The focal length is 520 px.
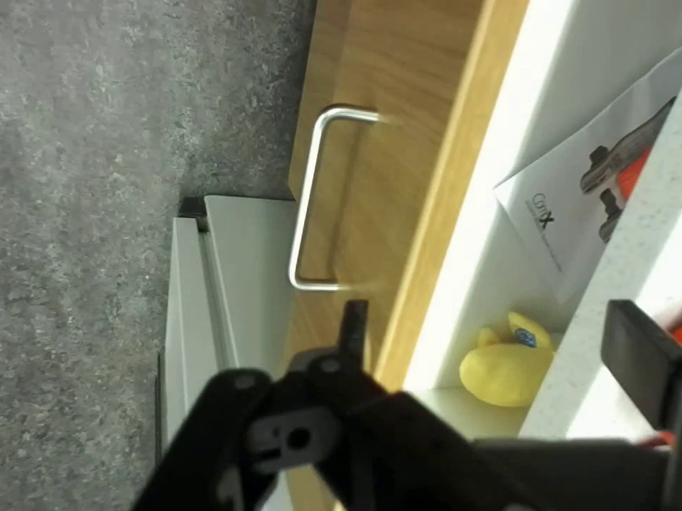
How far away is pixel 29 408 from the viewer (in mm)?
1170

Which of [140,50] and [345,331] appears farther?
[140,50]

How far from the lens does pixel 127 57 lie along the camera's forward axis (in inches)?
34.80

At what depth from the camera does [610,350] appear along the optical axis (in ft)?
0.505

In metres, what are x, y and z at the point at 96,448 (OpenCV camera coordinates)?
(-0.565, 0.452, 1.269)

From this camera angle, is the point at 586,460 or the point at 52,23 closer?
the point at 586,460

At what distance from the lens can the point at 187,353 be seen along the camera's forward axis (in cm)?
65.8

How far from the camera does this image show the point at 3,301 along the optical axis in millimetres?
1038

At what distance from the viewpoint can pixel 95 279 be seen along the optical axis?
1.059m

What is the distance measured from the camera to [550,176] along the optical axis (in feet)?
1.210

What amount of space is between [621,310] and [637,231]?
109 mm

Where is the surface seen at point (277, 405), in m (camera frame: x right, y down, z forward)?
(-0.014, 0.033, 0.115)

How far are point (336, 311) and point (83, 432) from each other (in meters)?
1.144

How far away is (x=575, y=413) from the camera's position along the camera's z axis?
266 mm

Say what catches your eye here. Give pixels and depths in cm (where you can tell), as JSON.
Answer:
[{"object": "printed sheet", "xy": [548, 212], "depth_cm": 38.3}, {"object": "handle", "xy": [307, 184]}, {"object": "yellow toy", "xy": [506, 373]}]

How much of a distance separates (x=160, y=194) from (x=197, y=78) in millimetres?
227

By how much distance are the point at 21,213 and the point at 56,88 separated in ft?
0.776

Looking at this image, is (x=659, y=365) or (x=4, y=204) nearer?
(x=659, y=365)
